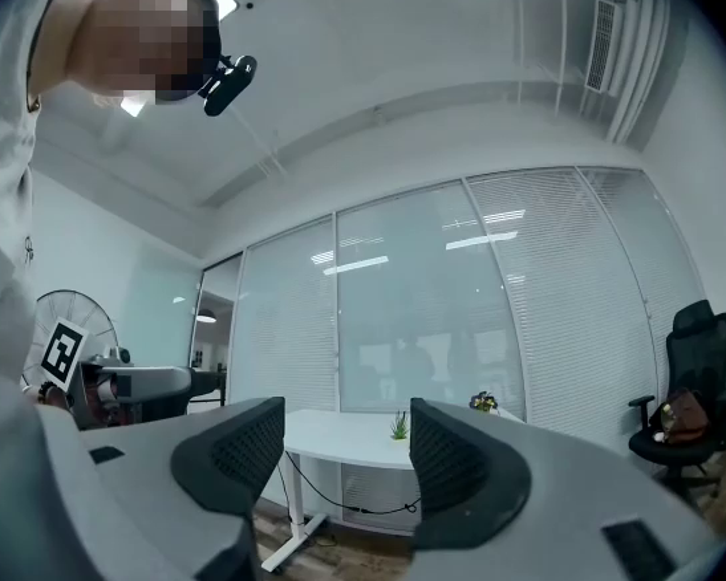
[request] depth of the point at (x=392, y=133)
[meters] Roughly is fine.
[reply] Roughly 1.8 m.
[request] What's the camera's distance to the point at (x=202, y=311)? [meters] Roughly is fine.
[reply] Roughly 2.0 m.
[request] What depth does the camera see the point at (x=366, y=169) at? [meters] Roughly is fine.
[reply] Roughly 1.7 m.
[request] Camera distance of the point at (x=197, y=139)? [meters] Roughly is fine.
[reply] Roughly 1.6 m.
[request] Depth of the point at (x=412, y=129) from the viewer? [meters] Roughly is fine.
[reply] Roughly 1.8 m.
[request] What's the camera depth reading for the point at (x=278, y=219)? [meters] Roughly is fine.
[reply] Roughly 1.9 m.
